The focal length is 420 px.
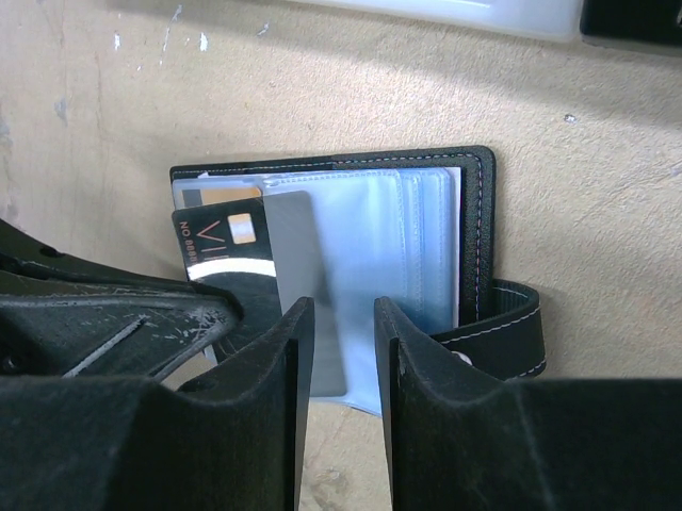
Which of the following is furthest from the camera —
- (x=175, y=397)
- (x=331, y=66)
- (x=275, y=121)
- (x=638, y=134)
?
(x=275, y=121)

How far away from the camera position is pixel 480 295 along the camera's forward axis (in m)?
0.128

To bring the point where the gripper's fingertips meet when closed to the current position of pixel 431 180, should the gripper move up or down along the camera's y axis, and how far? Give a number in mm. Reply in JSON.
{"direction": "up", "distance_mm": 40}

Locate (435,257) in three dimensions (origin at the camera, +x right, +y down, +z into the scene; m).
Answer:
(0.027, -0.001, 0.131)

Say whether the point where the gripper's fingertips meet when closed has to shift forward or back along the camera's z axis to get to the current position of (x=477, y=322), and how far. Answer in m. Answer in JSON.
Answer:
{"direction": "back", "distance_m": 0.028}

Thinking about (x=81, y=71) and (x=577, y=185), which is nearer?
(x=577, y=185)

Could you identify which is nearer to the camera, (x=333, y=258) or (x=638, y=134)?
(x=638, y=134)

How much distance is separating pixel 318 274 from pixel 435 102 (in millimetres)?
71

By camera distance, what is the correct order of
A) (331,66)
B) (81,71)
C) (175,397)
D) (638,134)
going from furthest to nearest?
(81,71) > (331,66) > (638,134) > (175,397)

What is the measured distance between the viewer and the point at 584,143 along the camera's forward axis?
10.9 centimetres

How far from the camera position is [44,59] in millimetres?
266

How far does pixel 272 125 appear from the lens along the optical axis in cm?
17.0

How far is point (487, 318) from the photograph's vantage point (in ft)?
0.423

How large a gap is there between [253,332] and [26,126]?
0.271 m

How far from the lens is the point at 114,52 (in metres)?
0.221

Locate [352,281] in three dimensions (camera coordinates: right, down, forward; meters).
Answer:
(0.001, 0.007, 0.150)

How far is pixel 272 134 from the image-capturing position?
171mm

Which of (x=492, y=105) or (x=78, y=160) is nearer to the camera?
(x=492, y=105)

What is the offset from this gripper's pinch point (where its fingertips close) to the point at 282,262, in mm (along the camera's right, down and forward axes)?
(-24, -15, 12)

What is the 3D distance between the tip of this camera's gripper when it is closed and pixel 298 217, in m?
0.036

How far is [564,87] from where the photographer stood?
109mm

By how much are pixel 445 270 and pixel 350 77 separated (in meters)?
0.075

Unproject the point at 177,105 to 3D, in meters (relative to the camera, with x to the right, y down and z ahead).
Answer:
(-0.083, -0.075, 0.201)

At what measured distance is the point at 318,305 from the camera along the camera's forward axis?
6.31 inches

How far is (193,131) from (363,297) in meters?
0.120

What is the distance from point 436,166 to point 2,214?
1.402 ft

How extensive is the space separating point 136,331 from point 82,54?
181 mm
